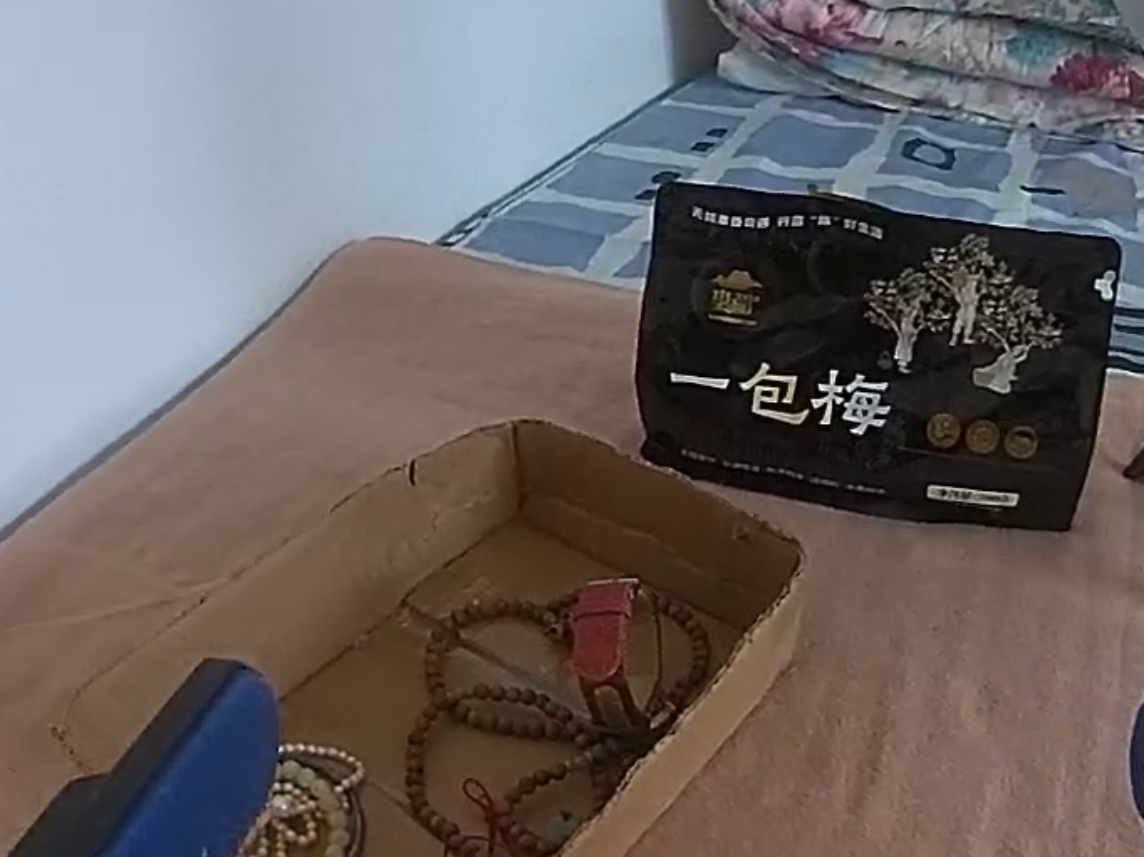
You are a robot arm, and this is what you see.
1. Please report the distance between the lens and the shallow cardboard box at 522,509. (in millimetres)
approximately 497 mm
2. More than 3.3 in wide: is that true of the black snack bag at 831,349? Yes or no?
yes
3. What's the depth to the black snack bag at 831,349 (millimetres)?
approximately 513 mm
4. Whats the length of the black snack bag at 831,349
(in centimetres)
approximately 23.4 cm
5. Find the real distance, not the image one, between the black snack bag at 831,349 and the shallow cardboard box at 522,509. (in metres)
approximately 0.172 m
